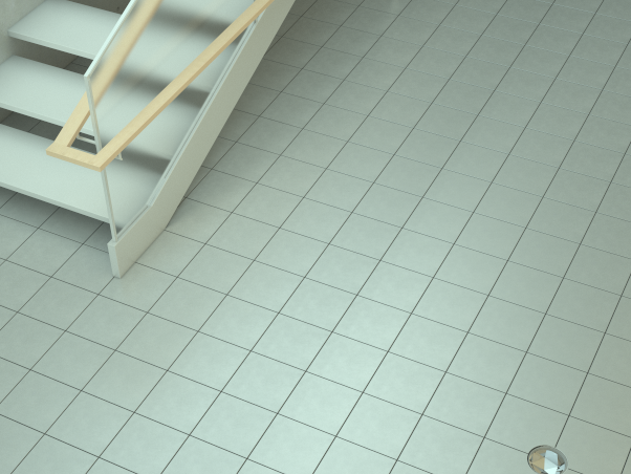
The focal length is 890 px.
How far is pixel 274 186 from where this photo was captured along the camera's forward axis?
5.86m

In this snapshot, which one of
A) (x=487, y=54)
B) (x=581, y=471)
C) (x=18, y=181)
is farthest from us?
(x=487, y=54)

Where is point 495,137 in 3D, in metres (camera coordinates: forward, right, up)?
(6.31, 1.15, 0.58)

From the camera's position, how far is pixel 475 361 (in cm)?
474

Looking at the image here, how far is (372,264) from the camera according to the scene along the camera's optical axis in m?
5.31

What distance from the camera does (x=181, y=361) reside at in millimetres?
4674

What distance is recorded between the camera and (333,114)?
6.48 meters

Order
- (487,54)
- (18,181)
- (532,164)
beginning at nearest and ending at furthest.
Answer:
(18,181) < (532,164) < (487,54)

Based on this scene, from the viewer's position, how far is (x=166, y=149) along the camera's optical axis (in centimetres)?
534

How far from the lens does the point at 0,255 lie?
17.4 feet

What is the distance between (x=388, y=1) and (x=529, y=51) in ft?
3.93

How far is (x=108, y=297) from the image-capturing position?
5.04 metres

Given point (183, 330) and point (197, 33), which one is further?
point (197, 33)

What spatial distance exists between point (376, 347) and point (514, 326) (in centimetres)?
76

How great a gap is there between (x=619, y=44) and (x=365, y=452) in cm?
420

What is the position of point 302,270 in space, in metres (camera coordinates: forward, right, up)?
(5.26, -0.07, -0.19)

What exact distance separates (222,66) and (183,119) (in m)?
0.47

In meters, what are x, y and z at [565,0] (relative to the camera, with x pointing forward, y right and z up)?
(7.71, 1.85, 1.66)

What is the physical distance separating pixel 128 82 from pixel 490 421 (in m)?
2.46

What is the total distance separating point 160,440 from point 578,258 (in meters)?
2.64

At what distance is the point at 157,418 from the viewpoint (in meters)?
4.36

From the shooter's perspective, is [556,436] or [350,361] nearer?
[556,436]

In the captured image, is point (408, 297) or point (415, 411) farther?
point (408, 297)
